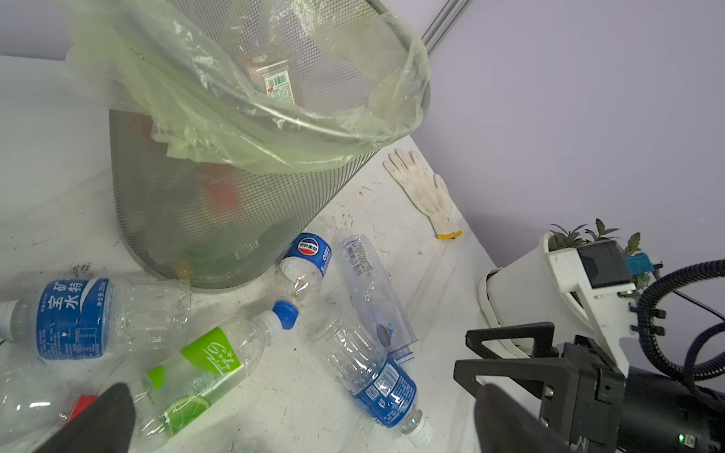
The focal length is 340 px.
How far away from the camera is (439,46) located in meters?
0.837

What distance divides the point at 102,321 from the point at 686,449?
0.433 metres

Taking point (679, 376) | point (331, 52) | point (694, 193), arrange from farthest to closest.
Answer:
point (694, 193) → point (331, 52) → point (679, 376)

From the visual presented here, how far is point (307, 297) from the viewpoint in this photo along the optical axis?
425 mm

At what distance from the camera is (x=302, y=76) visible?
13.90 inches

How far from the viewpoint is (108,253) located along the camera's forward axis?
0.337 meters

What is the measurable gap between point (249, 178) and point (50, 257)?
264mm

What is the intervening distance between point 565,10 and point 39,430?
0.919m

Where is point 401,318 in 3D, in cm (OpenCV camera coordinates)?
(4.7, 11.2, 46.9)

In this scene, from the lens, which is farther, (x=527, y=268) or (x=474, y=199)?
(x=474, y=199)

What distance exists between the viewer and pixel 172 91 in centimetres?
15.3

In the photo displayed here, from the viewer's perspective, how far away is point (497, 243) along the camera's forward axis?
32.46 inches

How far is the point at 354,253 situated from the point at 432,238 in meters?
0.245

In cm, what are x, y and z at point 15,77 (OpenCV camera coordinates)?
(-44.4, -17.9, 36.1)

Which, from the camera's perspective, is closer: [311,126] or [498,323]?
[311,126]

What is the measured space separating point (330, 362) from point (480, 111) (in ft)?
2.042

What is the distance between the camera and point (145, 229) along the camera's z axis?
30.4 centimetres

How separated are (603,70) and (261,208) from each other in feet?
2.196

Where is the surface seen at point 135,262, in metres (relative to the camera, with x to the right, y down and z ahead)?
(-0.257, 0.039, 0.350)

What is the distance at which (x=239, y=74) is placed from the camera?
15.6 cm

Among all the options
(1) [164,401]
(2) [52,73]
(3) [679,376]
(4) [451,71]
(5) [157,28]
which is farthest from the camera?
(4) [451,71]

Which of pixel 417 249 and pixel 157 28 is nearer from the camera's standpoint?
pixel 157 28

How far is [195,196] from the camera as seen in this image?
0.245m
